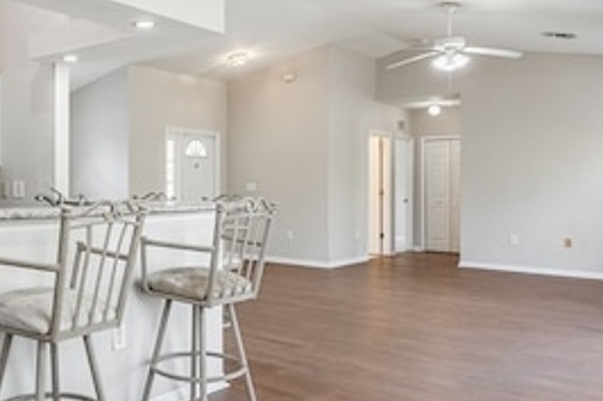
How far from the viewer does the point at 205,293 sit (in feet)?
9.40

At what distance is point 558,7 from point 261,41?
10.5 ft

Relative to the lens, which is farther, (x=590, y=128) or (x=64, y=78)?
(x=590, y=128)

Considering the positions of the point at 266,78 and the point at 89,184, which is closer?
the point at 89,184

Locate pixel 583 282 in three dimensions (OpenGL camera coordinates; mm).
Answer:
(3041, -919, -8480)

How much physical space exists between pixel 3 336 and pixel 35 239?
41cm

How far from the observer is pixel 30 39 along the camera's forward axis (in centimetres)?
440

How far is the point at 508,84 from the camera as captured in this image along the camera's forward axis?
910 centimetres

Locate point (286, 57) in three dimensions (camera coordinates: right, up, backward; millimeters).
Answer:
(-263, 1935, -9015)

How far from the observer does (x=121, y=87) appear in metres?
7.55

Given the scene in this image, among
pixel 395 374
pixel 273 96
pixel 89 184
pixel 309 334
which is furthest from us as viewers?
pixel 273 96

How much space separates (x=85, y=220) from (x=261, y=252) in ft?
4.06

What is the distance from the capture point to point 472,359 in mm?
4667

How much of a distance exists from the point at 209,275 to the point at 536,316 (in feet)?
13.8

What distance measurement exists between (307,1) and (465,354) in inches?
141

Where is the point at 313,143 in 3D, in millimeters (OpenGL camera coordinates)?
(88, 750, -8904)

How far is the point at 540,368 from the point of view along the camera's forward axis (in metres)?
4.58

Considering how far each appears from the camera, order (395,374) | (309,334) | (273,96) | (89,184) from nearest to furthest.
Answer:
(395,374), (309,334), (89,184), (273,96)

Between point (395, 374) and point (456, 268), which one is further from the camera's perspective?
point (456, 268)

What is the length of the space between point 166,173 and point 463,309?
3.81 meters

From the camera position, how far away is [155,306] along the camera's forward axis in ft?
10.5

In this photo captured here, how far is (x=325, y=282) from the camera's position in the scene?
771cm

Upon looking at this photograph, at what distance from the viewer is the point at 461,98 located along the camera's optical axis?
9.50 meters
